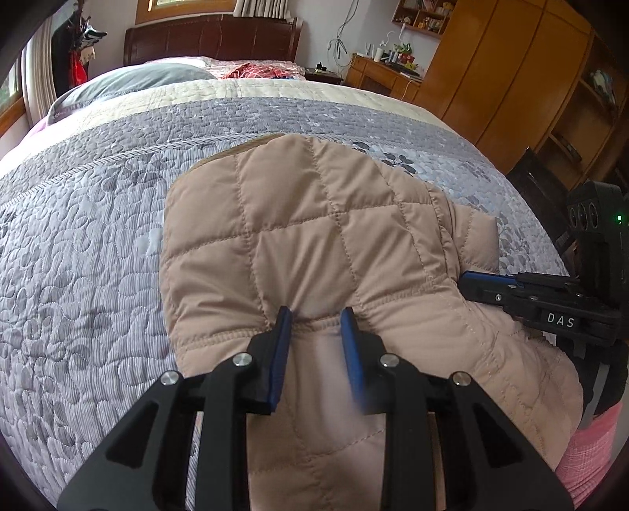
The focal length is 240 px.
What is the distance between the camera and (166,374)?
64mm

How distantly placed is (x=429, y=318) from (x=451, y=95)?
189.5cm

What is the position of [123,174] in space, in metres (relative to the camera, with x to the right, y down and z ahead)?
(-0.203, -0.088, 0.181)

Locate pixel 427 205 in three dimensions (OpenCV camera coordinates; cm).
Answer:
(8.6, -3.9, 16.7)

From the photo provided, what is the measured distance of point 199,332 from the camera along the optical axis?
105mm

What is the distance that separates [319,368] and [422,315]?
0.223ft

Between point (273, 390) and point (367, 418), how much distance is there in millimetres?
57

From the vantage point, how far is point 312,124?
315 millimetres

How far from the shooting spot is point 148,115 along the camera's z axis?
0.25 m

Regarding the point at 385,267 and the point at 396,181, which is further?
the point at 396,181

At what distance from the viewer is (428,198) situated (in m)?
0.17

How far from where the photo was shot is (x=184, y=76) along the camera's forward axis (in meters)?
0.53

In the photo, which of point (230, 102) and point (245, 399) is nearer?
point (245, 399)

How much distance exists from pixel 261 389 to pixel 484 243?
22.1 cm

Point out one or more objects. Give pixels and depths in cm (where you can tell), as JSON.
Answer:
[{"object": "red garment", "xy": [255, 71], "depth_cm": 108.6}, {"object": "tan quilted jacket", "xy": [314, 243], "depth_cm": 13.3}, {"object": "grey pillow", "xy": [129, 84]}, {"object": "dark wooden headboard", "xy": [212, 39]}]

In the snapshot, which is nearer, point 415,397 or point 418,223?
point 415,397

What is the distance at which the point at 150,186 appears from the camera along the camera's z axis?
0.18m

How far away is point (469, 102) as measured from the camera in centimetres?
113.0
